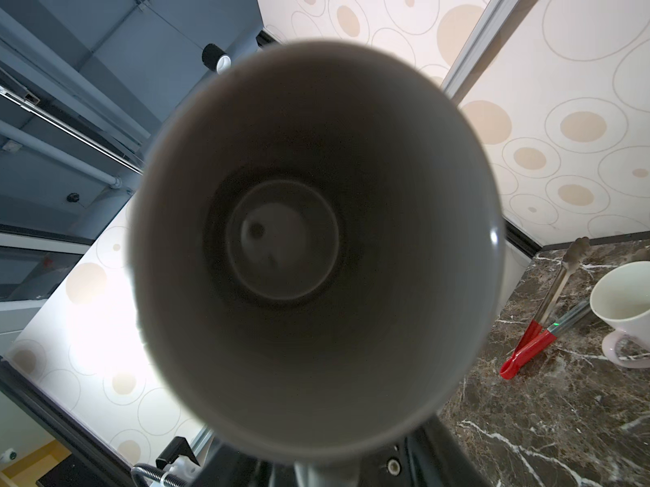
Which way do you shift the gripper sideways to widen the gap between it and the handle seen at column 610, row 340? left
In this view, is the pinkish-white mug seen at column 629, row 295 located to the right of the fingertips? yep
